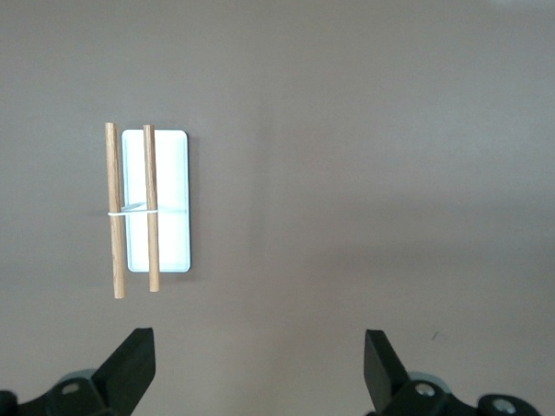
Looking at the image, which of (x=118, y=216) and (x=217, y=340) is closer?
(x=118, y=216)

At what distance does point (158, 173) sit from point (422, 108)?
45.4 cm

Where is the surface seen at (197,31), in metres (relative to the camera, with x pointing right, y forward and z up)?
(-0.129, 0.581, 0.284)

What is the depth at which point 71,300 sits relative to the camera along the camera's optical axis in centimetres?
62.3

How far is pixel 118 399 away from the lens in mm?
120

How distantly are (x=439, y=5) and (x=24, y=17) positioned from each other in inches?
26.23

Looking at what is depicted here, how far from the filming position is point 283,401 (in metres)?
0.651

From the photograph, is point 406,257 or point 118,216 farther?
point 406,257

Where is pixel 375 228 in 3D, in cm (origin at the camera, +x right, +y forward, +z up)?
(17.2, 62.0, -3.6)

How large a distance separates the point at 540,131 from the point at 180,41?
0.626 m

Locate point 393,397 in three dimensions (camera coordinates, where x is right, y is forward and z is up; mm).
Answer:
(35, 106, -58)

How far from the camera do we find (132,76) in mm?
586

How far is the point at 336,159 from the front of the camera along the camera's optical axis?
60.7 centimetres

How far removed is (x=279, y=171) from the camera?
60.7cm

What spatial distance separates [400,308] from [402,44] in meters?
0.455

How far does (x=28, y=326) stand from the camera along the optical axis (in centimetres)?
62.5

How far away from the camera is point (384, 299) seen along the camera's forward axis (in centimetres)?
63.4

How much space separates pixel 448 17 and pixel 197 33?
412mm

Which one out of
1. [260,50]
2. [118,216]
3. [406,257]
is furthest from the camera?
[406,257]

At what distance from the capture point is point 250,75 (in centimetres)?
58.9

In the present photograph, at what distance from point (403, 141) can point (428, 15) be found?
0.207 meters

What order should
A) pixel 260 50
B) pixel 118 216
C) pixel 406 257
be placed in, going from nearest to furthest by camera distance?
pixel 118 216
pixel 260 50
pixel 406 257

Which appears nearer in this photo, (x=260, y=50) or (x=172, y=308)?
(x=260, y=50)
